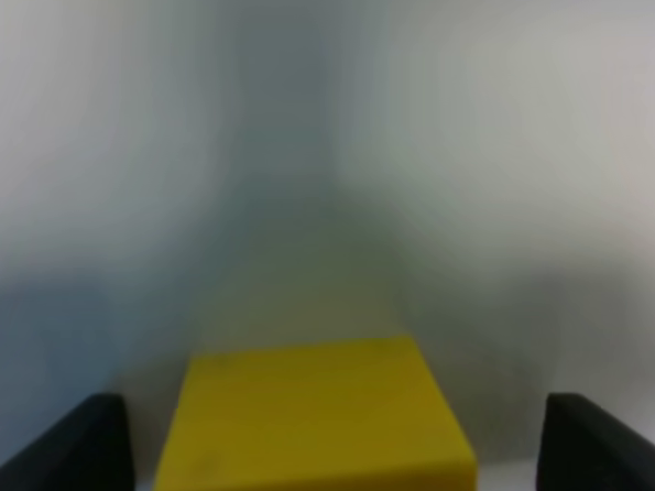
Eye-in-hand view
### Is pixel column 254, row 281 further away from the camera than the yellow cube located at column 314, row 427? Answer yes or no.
yes

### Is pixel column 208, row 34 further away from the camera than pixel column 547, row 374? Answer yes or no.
no

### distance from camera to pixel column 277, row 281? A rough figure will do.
I'd estimate 13cm.

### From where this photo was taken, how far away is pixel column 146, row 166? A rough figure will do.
About 12cm from the camera.

